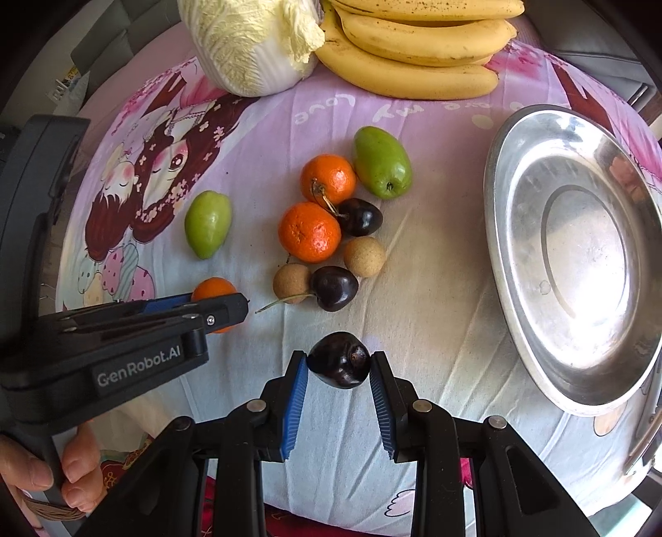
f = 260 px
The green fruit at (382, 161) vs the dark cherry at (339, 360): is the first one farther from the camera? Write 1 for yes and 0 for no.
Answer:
1
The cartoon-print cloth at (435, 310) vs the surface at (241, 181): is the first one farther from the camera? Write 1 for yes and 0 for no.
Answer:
0
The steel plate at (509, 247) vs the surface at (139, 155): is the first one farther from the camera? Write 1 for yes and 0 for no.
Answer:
0
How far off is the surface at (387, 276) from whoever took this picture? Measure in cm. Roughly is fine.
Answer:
16 cm.
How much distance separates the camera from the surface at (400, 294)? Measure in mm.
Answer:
156 mm.
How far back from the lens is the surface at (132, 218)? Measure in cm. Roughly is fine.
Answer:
23 cm.
